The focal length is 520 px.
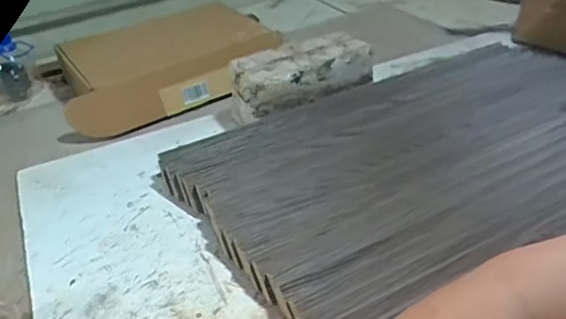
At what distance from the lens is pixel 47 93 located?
1.100 metres

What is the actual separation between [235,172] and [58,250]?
246mm

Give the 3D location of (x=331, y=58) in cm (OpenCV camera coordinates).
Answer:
(8.0, -16.6, 85.9)

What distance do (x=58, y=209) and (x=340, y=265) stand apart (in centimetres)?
42.3

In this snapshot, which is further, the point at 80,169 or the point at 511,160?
the point at 80,169

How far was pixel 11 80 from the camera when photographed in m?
1.065

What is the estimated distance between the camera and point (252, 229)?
610 millimetres

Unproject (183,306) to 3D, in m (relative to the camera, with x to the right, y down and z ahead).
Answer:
(-0.109, 0.161, 0.574)

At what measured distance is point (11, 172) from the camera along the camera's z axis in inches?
32.96

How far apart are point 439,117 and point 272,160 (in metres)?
0.266

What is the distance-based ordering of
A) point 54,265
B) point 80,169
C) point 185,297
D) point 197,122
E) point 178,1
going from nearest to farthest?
point 185,297, point 54,265, point 80,169, point 197,122, point 178,1

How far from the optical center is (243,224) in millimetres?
615

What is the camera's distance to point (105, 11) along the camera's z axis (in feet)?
4.640

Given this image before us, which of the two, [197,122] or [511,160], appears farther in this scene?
[197,122]

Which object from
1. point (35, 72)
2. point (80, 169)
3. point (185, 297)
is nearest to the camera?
point (185, 297)

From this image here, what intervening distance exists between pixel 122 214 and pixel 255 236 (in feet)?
0.734

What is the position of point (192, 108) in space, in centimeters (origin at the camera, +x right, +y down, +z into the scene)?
(-16.6, -9.4, 95.7)

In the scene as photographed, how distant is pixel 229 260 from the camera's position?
0.626 m

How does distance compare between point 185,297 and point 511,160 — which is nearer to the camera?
point 185,297

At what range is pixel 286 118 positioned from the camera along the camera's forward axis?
0.814 metres

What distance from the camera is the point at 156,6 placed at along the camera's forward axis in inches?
54.07

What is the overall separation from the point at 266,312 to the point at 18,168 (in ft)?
1.728

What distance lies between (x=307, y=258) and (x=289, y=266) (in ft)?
0.073
